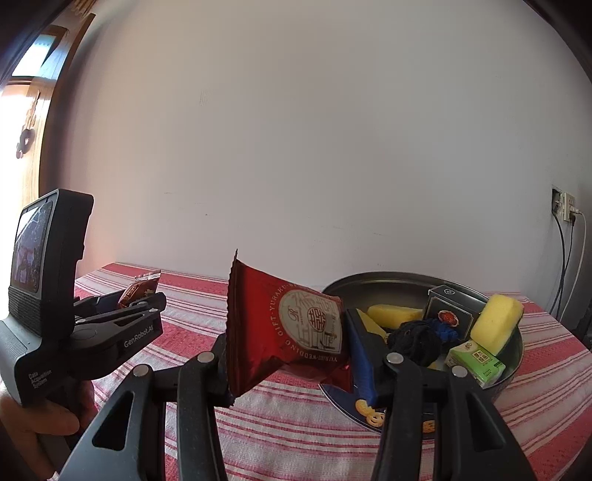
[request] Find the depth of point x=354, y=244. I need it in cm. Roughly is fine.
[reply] 43 cm.
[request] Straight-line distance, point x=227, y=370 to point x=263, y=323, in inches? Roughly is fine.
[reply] 1 in.
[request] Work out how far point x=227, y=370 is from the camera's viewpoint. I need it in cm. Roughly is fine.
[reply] 7 cm.
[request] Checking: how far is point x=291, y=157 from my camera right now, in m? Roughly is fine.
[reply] 0.40 m.
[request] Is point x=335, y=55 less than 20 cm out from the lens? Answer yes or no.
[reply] No.
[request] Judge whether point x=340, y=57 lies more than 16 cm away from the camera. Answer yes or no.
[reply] Yes.
